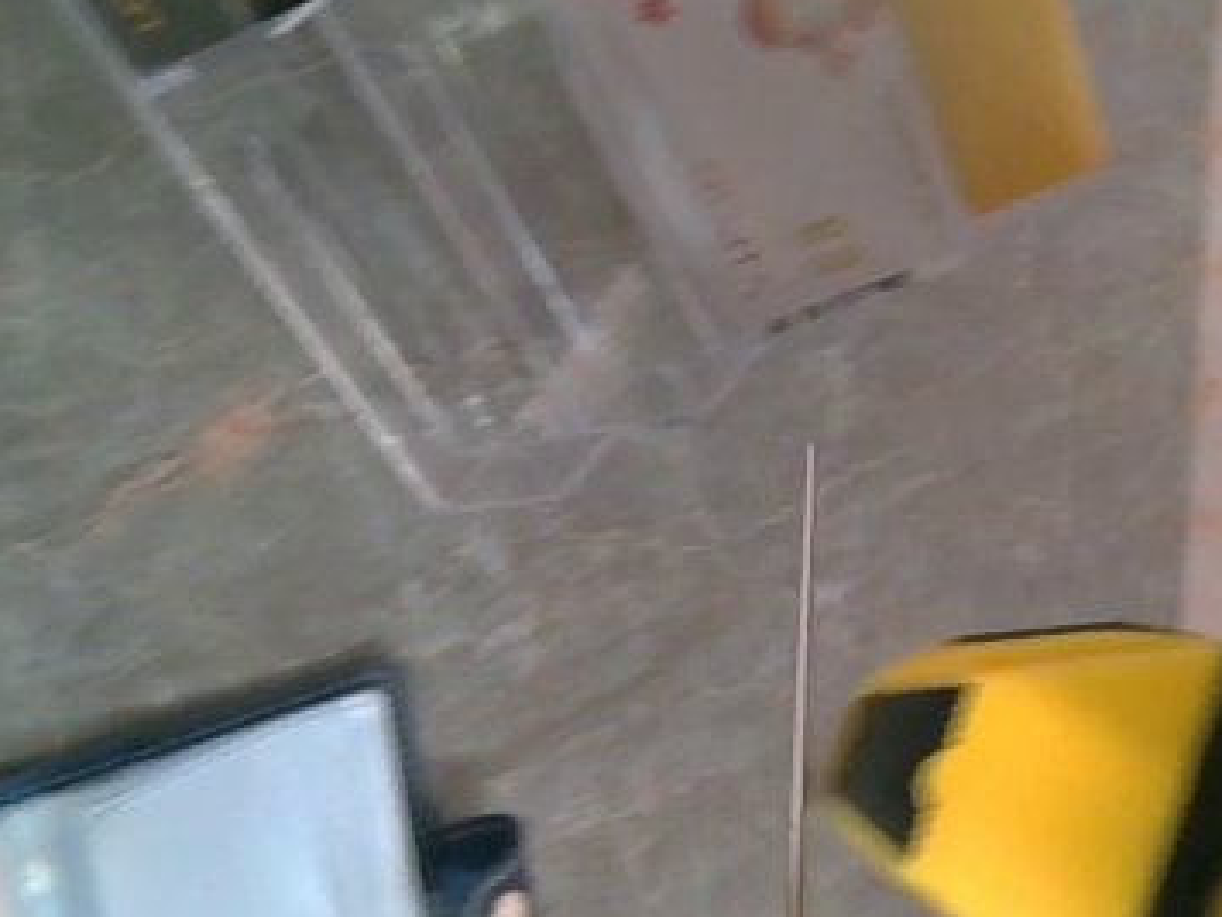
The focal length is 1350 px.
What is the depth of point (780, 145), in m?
0.254
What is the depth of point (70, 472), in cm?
22.0
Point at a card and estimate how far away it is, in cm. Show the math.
Location: (729, 22)
Edges: (607, 140), (898, 26)
Apparent span = √((898 - 607)² + (140 - 26)²) = 313 px
True span ≈ 5.8 cm
Distance from the camera = focal length · true span / apparent span = 1350 · 5.8 / 313 = 25.0 cm
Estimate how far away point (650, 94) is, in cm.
24.8
